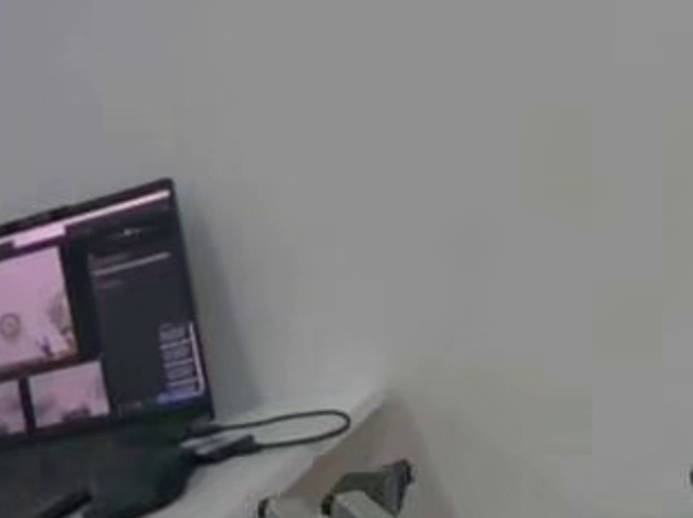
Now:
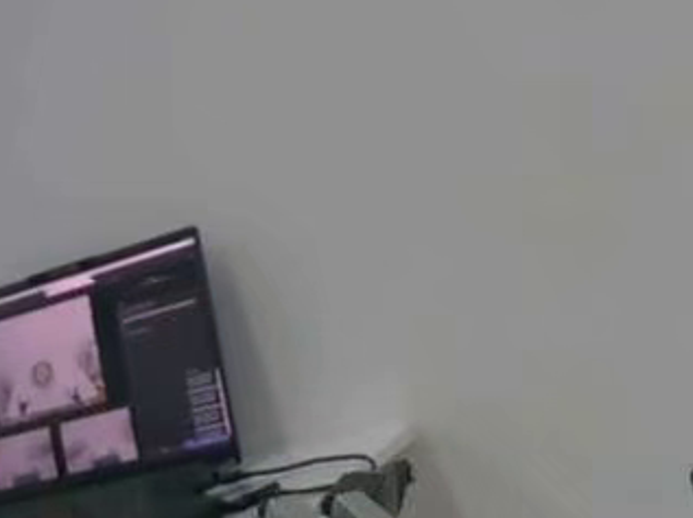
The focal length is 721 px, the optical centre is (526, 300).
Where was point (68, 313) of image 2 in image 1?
[37, 264]
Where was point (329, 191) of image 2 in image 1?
[306, 146]
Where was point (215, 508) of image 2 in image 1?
[188, 460]
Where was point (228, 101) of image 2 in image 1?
[204, 50]
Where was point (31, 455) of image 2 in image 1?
out of view
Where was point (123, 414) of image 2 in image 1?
[94, 367]
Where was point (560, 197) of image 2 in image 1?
[541, 158]
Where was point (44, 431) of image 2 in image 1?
[12, 384]
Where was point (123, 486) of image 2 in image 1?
[93, 439]
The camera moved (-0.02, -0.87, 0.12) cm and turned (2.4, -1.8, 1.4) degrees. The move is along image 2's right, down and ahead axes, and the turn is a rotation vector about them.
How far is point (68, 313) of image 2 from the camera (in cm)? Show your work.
In image 1: (37, 264)
Lens distortion: small
Without the rotation = (37, 264) rotated by (-2.4, 1.8, -1.4) degrees = (69, 306)
Shift in y = 306 - 313 = -7 px, too small to triangulate
Estimated depth: about 78.6 cm
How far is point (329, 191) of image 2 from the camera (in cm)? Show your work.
In image 1: (306, 146)
Lens distortion: small
Without the rotation = (306, 146) rotated by (-2.4, 1.8, -1.4) degrees = (329, 184)
Shift in y = 184 - 191 = -7 px, too small to triangulate
Estimated depth: about 74.0 cm
